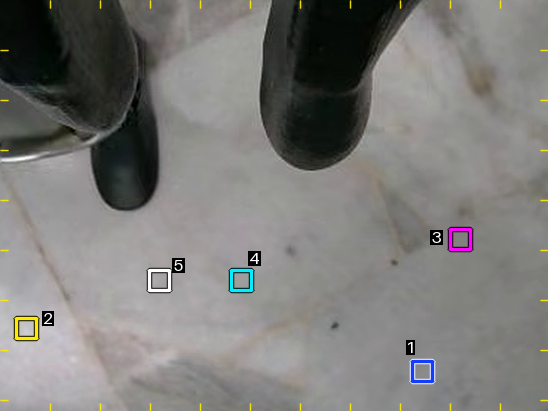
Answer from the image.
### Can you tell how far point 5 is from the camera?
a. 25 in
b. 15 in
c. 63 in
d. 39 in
a. 25 in

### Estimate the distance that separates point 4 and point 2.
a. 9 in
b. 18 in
a. 9 in

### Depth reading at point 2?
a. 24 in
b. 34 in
a. 24 in

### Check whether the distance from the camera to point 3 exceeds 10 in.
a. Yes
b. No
a. Yes

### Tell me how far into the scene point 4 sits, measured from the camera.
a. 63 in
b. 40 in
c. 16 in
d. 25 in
d. 25 in

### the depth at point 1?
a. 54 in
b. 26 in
b. 26 in

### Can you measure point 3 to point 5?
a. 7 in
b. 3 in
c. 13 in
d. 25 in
c. 13 in

